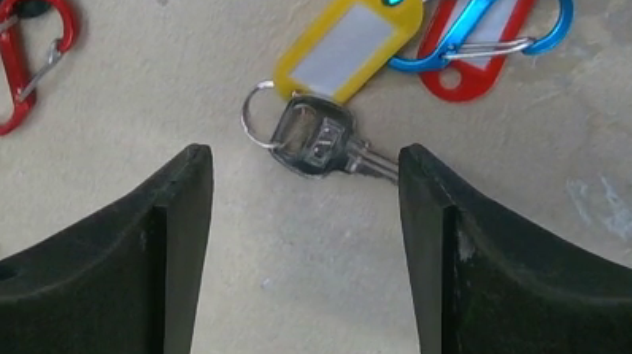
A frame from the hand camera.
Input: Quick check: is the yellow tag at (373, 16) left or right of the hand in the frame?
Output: right
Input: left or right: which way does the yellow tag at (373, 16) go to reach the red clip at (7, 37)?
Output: left
